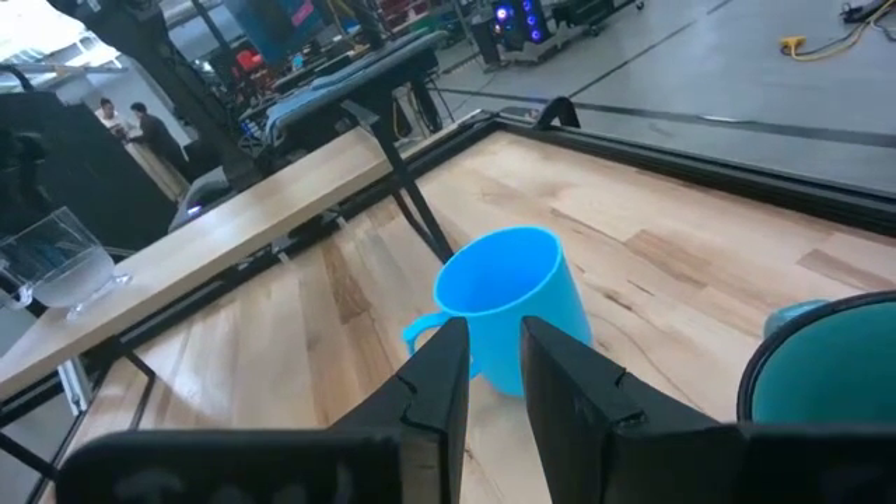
Q1. To swap the teal mug located at (819, 373) and the blue mug located at (506, 279), which way should someone at the camera slide the blue mug located at (506, 279), left or right?
A1. right

Q2. If the picture were mirrored horizontally, on which side of the teal mug located at (819, 373) would the blue mug located at (506, 279) show up, left or right?
A2. right

